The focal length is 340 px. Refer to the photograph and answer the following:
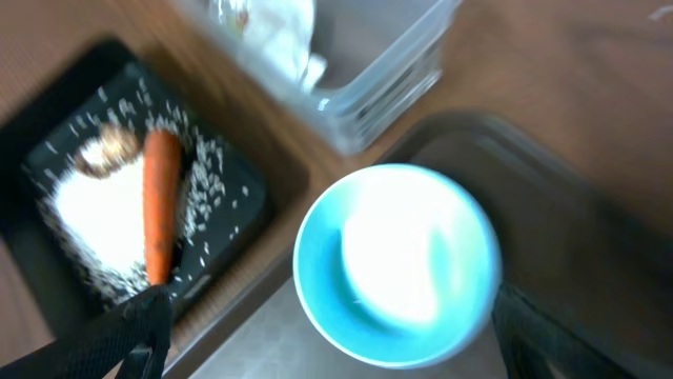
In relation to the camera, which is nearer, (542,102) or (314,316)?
(314,316)

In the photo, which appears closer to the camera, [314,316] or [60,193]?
[314,316]

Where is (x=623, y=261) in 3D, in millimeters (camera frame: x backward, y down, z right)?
(-224, 49, 192)

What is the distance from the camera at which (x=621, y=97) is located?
0.26m

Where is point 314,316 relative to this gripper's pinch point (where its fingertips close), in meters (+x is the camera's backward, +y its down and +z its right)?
(-0.108, 0.041, -0.011)

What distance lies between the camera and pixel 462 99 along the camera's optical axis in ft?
0.94

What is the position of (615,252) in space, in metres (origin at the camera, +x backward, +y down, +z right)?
(-0.227, 0.043, 0.190)

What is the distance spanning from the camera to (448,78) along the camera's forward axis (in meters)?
0.29

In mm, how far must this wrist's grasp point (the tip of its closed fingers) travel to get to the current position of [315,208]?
134

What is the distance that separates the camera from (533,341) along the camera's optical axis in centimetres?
8.0

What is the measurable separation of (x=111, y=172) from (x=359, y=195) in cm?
23.6

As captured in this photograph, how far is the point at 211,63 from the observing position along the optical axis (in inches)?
13.84

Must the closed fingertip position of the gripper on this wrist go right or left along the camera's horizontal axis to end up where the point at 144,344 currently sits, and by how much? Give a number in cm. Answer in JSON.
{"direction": "left", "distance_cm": 4.4}

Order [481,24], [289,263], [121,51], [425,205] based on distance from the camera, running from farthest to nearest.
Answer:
[121,51]
[481,24]
[289,263]
[425,205]

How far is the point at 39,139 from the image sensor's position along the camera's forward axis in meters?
0.35

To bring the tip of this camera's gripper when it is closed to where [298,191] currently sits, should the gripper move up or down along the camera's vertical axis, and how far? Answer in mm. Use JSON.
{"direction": "up", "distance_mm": 32}

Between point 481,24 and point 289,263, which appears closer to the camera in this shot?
point 289,263

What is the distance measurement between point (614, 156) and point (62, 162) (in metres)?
0.49

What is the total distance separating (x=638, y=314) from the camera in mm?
213

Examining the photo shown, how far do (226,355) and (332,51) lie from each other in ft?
0.91

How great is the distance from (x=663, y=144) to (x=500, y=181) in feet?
0.38

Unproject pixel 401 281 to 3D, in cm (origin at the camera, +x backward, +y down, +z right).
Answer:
(-24.3, 6.7, 4.8)

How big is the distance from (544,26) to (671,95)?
108 mm

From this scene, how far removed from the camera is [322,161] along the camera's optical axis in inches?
11.45

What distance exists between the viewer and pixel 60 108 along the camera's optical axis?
13.76 inches

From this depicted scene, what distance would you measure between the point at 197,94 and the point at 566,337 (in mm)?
352

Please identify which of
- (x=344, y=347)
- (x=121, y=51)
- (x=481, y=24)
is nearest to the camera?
(x=344, y=347)
